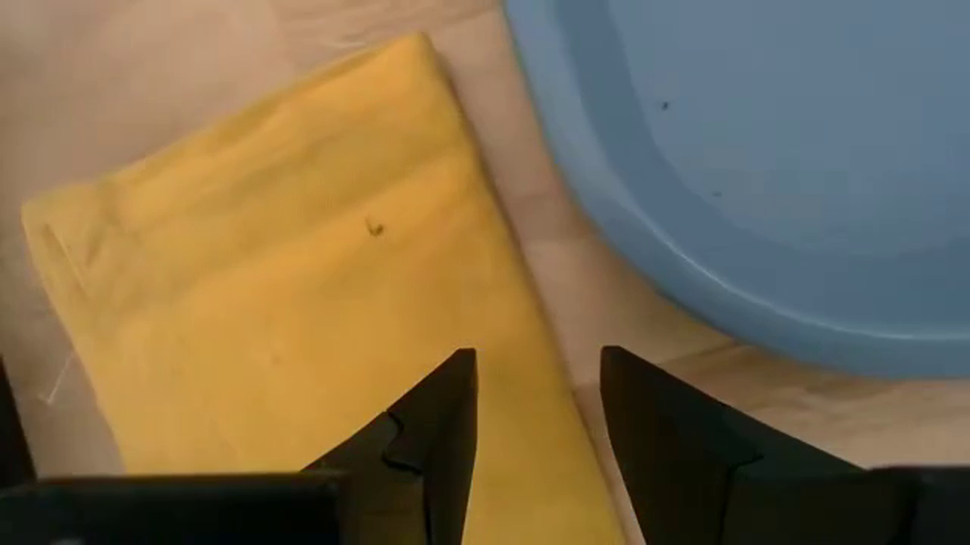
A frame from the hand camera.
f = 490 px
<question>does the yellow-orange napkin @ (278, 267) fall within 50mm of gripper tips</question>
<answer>Nope.</answer>
